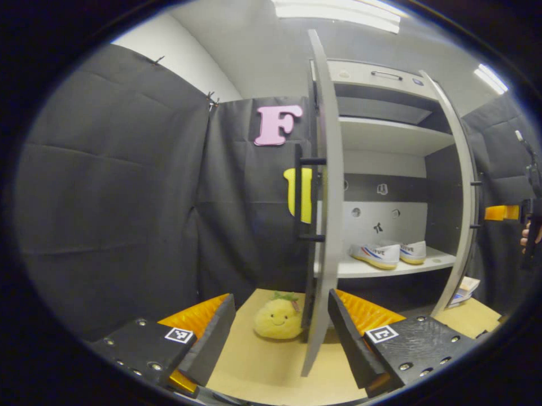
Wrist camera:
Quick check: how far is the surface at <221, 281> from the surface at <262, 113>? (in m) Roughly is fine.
Roughly 1.33 m in a straight line.
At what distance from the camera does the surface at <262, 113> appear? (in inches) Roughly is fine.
Roughly 45 in from the viewpoint.
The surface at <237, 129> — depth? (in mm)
1144 mm.
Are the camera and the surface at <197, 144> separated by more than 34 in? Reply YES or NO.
YES.
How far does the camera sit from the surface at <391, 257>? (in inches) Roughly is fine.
14 in, roughly.
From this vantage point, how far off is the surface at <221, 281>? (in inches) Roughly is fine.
It's roughly 41 in from the lens.
